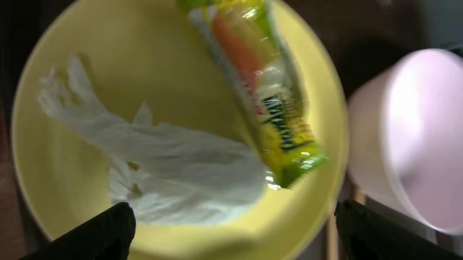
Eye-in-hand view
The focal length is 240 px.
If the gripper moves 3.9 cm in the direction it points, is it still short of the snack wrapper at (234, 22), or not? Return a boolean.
true
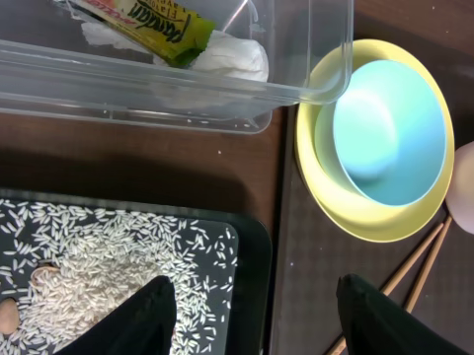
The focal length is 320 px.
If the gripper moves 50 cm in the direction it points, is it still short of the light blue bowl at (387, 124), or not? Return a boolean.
false
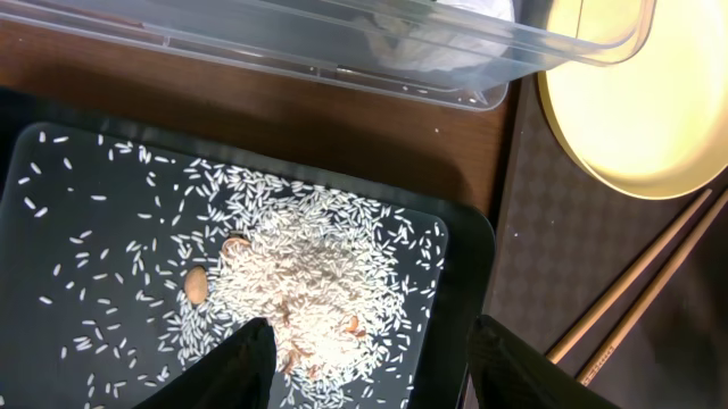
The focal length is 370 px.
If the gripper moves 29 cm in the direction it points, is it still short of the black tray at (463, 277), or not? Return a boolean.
false
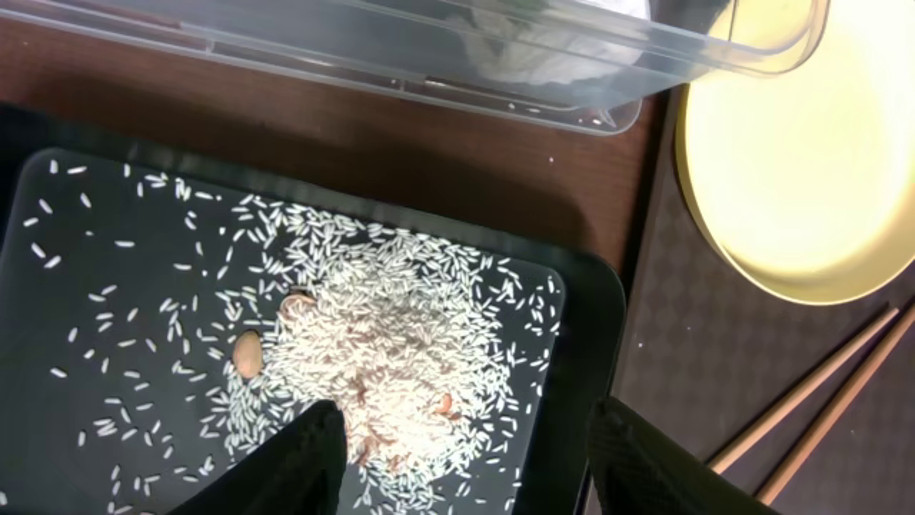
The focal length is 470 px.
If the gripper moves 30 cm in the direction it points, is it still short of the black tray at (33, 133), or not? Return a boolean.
false
